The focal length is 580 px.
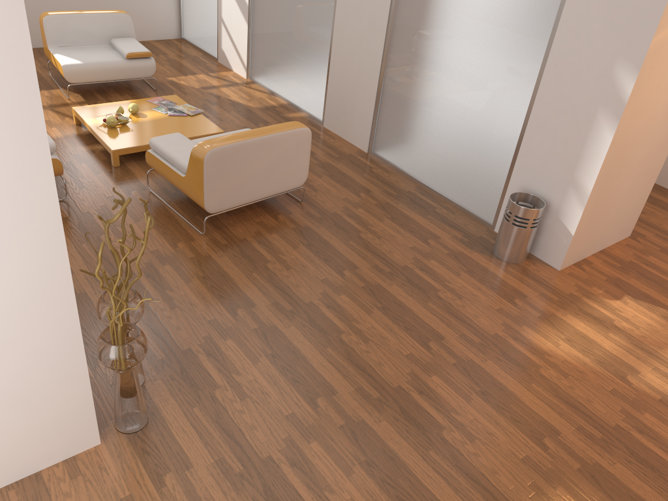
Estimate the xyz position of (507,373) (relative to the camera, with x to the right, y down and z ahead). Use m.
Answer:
(0.96, 0.68, 3.20)

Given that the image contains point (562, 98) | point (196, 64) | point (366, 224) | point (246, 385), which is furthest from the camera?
point (196, 64)

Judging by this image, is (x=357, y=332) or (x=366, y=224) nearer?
(x=357, y=332)

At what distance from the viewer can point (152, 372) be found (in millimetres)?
2925

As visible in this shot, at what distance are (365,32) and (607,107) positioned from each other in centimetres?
230

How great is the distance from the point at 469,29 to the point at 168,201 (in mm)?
2554

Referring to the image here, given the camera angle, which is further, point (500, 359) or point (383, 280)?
point (383, 280)

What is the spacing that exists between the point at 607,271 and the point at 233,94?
424 cm

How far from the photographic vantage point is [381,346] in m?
3.27

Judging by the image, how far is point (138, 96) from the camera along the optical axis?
19.8ft

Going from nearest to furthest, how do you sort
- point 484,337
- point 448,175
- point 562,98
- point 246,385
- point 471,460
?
1. point 471,460
2. point 246,385
3. point 484,337
4. point 562,98
5. point 448,175

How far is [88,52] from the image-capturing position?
5916 mm

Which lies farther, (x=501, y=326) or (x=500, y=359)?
(x=501, y=326)

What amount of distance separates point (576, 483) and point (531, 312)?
124cm

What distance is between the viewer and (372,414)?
285cm

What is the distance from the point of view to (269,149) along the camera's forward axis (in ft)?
13.1

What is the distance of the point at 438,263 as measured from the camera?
13.2 feet

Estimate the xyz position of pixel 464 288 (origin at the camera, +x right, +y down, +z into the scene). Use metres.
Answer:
(0.87, 0.25, 3.83)

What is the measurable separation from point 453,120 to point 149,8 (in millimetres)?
4975

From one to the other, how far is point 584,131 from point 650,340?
137 cm

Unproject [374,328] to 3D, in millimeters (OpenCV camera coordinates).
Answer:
(235, 457, 3393)

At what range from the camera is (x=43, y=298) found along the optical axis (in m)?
2.02

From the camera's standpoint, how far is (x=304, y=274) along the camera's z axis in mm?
3762
